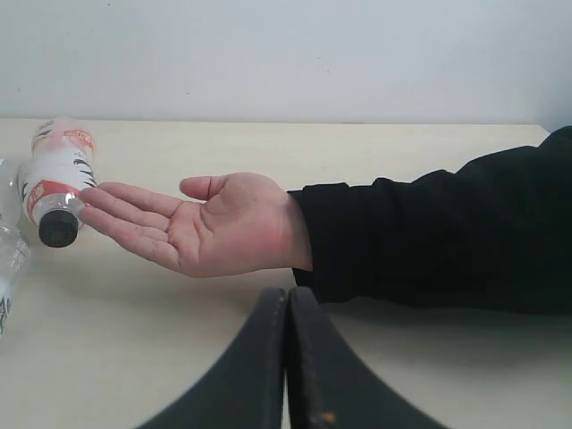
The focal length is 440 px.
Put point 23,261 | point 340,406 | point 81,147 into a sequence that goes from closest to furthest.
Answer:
point 340,406 → point 23,261 → point 81,147

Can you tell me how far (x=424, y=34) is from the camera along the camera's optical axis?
2.032 feet

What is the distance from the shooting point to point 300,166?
1.889 ft

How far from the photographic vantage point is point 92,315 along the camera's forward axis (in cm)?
35.5

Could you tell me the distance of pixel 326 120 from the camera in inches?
27.41

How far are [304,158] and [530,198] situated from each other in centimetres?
34.2

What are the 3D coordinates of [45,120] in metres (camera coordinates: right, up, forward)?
(-0.362, 0.117, 0.672)

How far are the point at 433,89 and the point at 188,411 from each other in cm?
68.0

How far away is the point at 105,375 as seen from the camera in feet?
1.021

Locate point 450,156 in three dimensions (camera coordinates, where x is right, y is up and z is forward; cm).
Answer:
(23.0, 5.6, 61.5)

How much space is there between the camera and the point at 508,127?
708mm

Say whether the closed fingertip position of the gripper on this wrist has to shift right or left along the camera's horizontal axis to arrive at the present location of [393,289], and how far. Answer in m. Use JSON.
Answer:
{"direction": "right", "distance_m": 0.074}

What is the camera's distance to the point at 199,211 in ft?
1.056

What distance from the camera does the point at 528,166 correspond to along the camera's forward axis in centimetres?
29.3

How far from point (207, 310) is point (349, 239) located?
5.67 inches

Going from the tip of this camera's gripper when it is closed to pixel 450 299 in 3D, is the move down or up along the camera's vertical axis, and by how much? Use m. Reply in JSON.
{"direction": "down", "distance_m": 0.038}

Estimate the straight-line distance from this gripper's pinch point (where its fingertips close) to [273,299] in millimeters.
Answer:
17

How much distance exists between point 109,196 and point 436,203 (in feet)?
0.769

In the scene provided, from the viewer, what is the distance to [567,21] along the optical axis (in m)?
0.614

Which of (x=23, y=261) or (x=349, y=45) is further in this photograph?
(x=349, y=45)

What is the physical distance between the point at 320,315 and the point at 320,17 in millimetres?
573

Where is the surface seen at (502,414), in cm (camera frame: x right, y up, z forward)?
(14.9, -14.8, 30.3)

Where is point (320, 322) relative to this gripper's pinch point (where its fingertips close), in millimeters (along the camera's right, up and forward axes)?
(6, 7, -24)

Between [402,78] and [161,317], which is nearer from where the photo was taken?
[161,317]

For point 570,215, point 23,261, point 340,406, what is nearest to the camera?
point 340,406

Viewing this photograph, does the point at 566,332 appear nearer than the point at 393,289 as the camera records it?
No

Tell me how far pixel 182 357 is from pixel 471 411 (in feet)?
0.674
